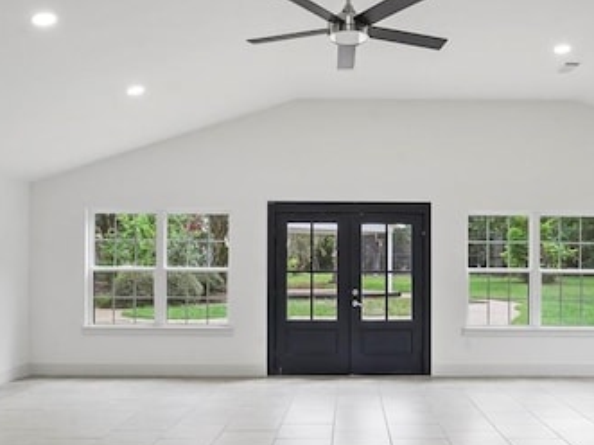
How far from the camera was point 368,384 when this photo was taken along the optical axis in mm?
7011

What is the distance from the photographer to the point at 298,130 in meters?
7.75

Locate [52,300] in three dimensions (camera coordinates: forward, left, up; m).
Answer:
(7.77, 2.79, -0.91)

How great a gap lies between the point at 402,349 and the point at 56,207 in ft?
14.2

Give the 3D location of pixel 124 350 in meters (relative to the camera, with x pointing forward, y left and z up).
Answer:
(7.69, 1.97, -1.48)

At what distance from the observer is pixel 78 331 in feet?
25.3

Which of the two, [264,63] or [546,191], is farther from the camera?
[546,191]

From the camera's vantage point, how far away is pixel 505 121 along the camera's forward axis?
7.63 metres

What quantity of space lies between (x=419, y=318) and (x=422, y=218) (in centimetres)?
117

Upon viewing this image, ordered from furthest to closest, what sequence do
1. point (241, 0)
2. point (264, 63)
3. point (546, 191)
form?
point (546, 191) → point (264, 63) → point (241, 0)

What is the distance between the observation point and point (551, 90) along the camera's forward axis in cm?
712

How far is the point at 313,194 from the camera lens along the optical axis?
769 centimetres

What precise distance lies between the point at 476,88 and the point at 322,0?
9.95 feet

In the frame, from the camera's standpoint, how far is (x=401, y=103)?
772cm

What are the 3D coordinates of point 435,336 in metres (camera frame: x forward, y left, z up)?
(7.50, -1.60, -1.32)

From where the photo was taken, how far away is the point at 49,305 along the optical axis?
25.5ft

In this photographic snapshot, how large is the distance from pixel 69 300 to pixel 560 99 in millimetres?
6096

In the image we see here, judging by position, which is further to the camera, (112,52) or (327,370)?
(327,370)

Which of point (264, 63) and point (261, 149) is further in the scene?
point (261, 149)

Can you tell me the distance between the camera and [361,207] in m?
7.68

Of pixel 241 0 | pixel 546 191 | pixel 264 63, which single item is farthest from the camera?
pixel 546 191

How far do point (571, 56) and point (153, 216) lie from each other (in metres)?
4.83

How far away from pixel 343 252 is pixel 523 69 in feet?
9.14
